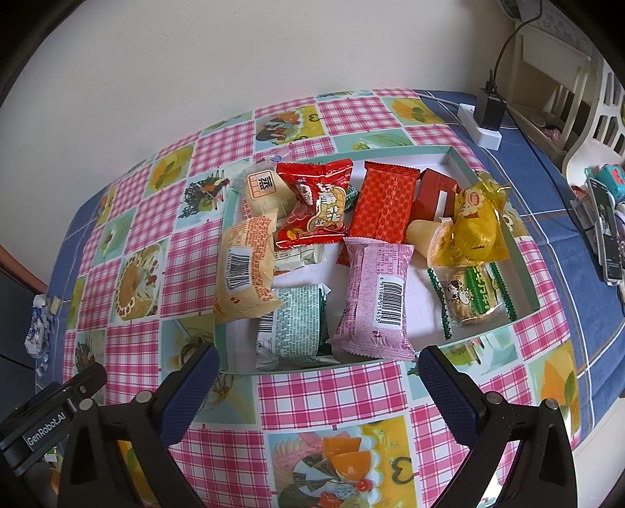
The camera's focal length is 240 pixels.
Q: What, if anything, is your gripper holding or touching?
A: My gripper isn't holding anything.
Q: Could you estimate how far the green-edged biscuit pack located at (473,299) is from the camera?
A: 17.2 centimeters
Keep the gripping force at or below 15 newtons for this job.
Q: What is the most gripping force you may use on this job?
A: I may use up to 15 newtons of gripping force.
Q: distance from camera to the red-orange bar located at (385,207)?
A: 22.5 centimeters
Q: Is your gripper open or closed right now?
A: It is open.
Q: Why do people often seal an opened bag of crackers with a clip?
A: It keeps moist air out so the crackers stay crisp for longer.
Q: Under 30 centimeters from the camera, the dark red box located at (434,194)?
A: Yes
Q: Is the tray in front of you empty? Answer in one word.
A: No
